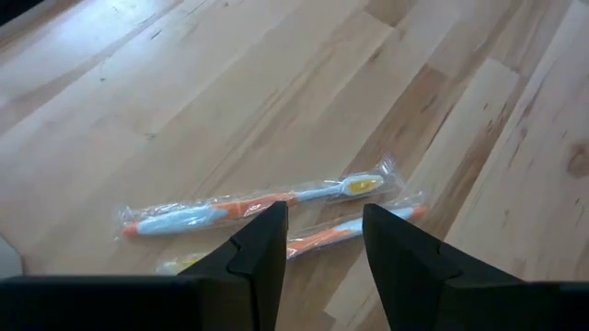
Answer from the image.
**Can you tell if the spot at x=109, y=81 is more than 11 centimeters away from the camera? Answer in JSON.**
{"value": true}

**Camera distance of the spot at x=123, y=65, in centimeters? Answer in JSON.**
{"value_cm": 25.4}

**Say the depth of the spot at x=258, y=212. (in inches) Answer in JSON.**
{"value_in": 8.5}

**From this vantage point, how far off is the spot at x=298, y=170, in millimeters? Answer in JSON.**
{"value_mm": 229}

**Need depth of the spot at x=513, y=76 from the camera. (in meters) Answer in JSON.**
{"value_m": 0.280}

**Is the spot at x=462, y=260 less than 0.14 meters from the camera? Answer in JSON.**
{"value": true}

